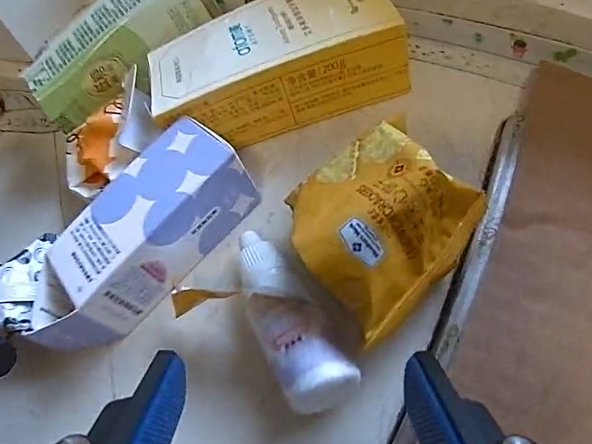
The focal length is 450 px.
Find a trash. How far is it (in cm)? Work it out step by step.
Position in the image: (379, 222)
Edges: (318, 279), (449, 176)
Size in the image = sqrt((449 - 318)^2 + (279 - 176)^2) = 167 px
Real size ≈ 4.9 cm
Depth = focal length * real size / size in the image = 450 * 4.9 / 167 = 13.2 cm
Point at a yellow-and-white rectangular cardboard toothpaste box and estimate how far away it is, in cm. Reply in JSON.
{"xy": [314, 50], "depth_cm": 15.3}
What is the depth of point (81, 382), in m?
0.178
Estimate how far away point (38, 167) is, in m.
0.249
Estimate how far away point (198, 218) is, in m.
0.162
